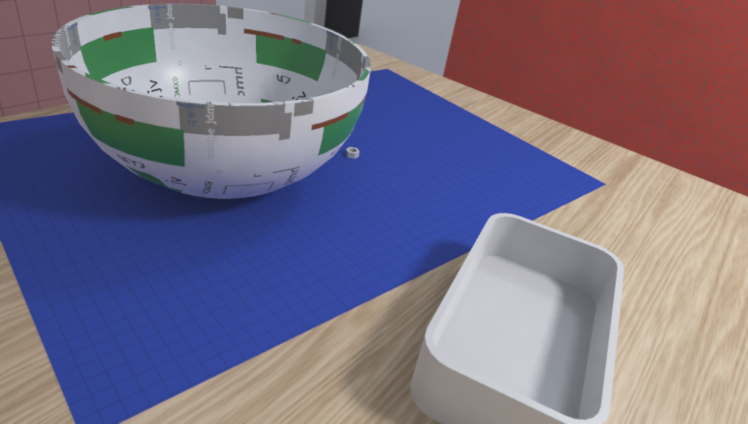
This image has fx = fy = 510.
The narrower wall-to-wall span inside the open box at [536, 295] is 7.1 cm.
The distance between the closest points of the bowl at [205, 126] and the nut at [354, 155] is 3.4 cm.
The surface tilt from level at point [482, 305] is 0°.
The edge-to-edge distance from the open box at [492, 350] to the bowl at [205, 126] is 9.9 cm.
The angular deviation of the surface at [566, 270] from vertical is 0°.
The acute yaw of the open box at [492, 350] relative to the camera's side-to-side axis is 64°.
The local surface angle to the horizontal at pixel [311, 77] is 70°.
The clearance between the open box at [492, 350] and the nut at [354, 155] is 13.8 cm.
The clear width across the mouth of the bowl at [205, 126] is 17.7 cm.
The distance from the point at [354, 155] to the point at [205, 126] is 17.2 cm.
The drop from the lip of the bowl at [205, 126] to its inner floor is 8.6 cm.
